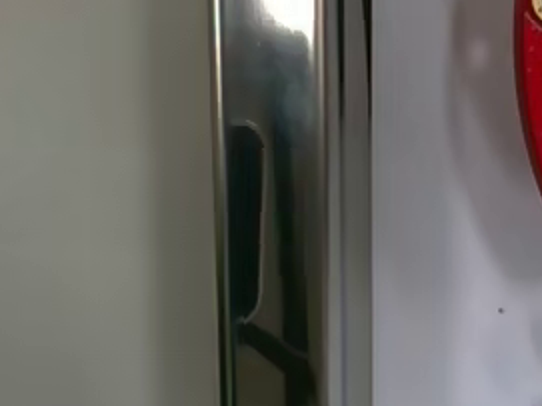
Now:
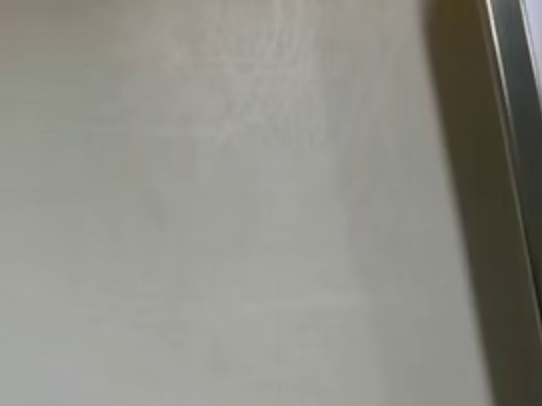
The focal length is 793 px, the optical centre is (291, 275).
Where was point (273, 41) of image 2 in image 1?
out of view
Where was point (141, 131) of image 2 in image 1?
out of view
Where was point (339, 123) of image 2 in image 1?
out of view
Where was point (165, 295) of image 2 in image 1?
out of view
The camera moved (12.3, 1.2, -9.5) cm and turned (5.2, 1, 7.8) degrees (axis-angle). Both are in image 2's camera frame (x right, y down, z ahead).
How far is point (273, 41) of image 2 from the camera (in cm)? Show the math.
Match in image 1: out of view, so can't triangulate
Depth by eye ≈ 22.4 cm
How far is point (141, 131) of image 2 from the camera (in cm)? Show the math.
Match in image 1: out of view, so can't triangulate
Depth by eye ≈ 21.8 cm
